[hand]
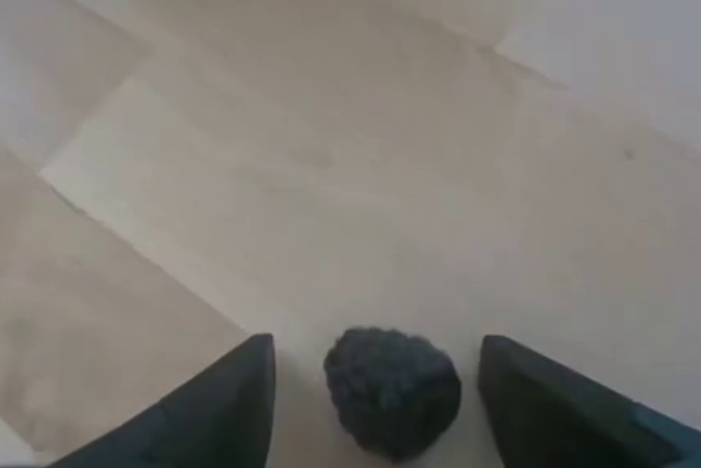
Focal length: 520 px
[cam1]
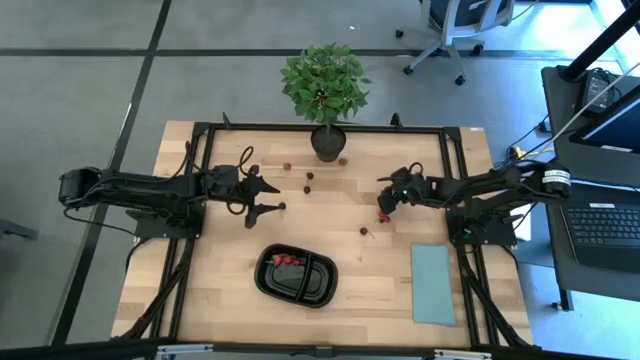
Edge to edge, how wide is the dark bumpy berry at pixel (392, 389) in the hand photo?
To fit around the dark bumpy berry at pixel (392, 389) in the hand photo, the fingers should spread 0.028 m.

